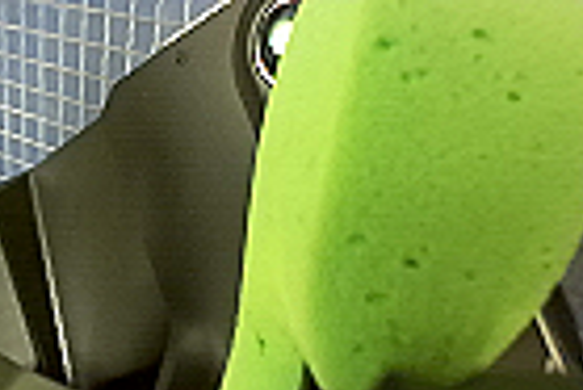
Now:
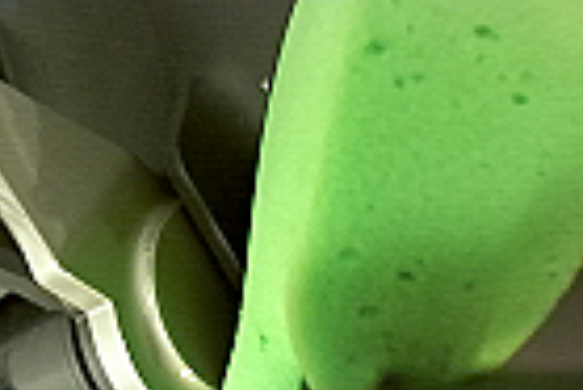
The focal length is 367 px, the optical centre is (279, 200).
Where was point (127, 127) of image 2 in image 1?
[131, 321]
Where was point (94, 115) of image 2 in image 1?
[106, 298]
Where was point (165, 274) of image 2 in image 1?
out of view
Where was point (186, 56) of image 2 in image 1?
[178, 309]
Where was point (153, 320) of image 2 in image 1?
out of view
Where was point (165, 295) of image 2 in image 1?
out of view
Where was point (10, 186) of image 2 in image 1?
out of view
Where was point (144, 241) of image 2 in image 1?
out of view
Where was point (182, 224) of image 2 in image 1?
out of view
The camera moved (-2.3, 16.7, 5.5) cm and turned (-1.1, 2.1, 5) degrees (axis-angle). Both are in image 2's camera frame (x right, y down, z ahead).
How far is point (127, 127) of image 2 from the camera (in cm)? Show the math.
Match in image 1: (131, 321)
Lens distortion: small
Without the rotation = (131, 321) rotated by (1.1, -2.1, -5) degrees = (127, 328)
Shift in y = 328 - 127 = 201 px
Pixels from centre = 328 - 200 = 128 px
Depth = (focal length × move down - pixels from centre × move ahead) / shift = (367 × 16.7 - 128 × 5.5) / 201 = (6128.9 - 704) / 201 = 5424.9 / 201 = 27.0 cm
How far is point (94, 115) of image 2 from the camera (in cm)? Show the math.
Match in image 1: (106, 298)
Lens distortion: small
Without the rotation = (106, 298) rotated by (1.1, -2.1, -5) degrees = (99, 308)
Shift in y = 308 - 115 = 193 px
Pixels from centre = 308 - 200 = 108 px
Depth = (focal length × move down - pixels from centre × move ahead) / shift = (367 × 16.7 - 108 × 5.5) / 193 = (6128.9 - 594) / 193 = 5534.9 / 193 = 28.7 cm
